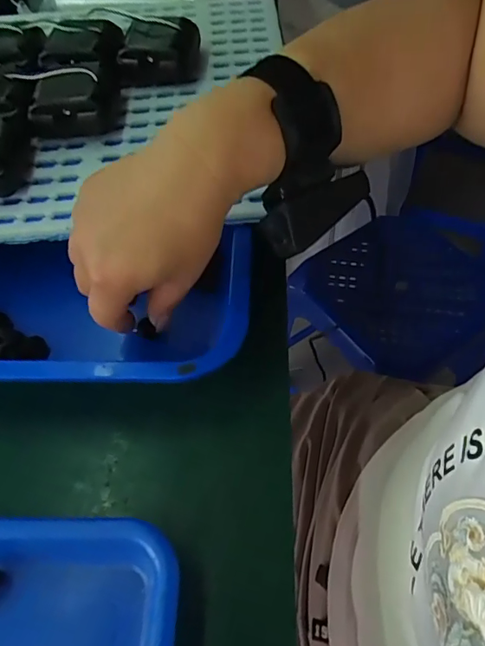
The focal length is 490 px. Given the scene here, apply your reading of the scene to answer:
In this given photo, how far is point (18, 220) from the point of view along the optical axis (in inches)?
13.62

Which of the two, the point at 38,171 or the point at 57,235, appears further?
the point at 38,171

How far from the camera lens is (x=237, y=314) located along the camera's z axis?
0.30m

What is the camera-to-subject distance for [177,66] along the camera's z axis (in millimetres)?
419

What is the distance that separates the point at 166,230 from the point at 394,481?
22.9cm

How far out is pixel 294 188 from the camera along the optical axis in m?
0.27

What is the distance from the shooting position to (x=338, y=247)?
80.1 centimetres

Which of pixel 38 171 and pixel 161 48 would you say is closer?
pixel 38 171

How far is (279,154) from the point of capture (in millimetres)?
248

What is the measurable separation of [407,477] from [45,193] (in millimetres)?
324

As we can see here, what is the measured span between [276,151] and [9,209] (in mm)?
214

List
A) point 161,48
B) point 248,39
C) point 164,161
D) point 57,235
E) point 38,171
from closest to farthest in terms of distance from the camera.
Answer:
point 164,161 < point 57,235 < point 38,171 < point 161,48 < point 248,39

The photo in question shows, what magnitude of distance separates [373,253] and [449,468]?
1.995 feet

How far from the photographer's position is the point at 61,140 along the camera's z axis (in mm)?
393

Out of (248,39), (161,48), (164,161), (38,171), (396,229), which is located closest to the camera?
(164,161)

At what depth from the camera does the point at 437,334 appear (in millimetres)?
715

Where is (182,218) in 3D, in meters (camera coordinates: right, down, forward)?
(-0.030, -0.052, 0.241)

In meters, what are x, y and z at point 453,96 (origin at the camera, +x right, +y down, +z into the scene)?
(0.123, -0.132, 0.284)

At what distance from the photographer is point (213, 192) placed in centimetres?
24.0

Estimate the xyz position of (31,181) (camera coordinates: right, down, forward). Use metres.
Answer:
(-0.161, -0.108, 0.370)

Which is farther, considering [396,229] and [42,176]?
[396,229]

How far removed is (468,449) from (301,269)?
57.7 centimetres

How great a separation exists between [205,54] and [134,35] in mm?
66
